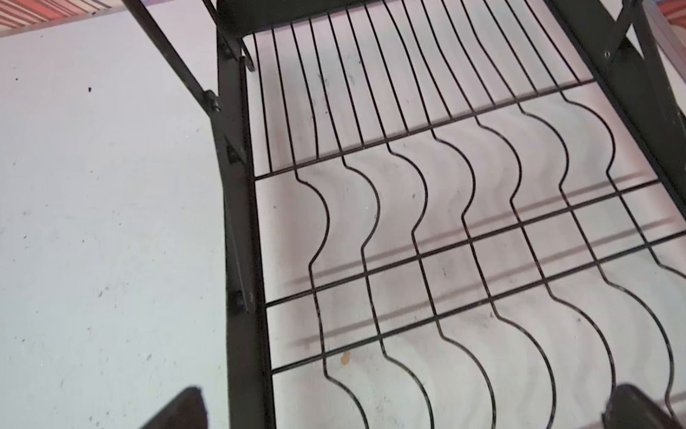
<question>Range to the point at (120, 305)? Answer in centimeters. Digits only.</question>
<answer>33.3</answer>
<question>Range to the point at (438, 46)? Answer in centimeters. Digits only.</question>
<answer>33.6</answer>
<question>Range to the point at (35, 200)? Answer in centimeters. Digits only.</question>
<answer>39.0</answer>
